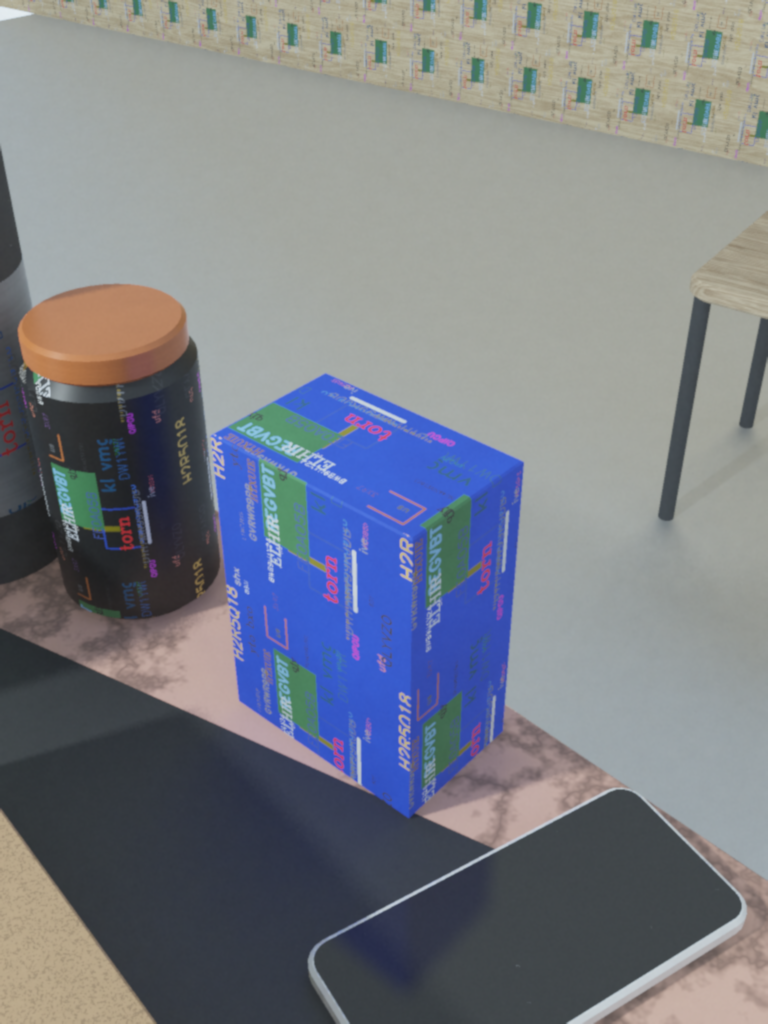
Farther one, point column 325, row 618 or point column 207, row 361? -> point column 207, row 361
From the camera, how far is point column 466, row 764? (in cm) Roughly is fine. -> 50 cm
What's the camera depth reading for point column 574, row 124? (in cm) Roughly is fine. -> 385 cm
Need depth of the phone seen at column 536, row 927 from the camera. (in cm) Roughly is fine. -> 43 cm
How far away from the viewer does the box seen at column 369, row 583 sit? (in cm) Roughly is fine. -> 42 cm
Which of the jar seen at column 121, row 447 and point column 123, row 200 is at the front, depth-wise? -> the jar seen at column 121, row 447
I'd like the distance from the camera to point column 383, row 971. (in cm) Roughly is fine. -> 41 cm
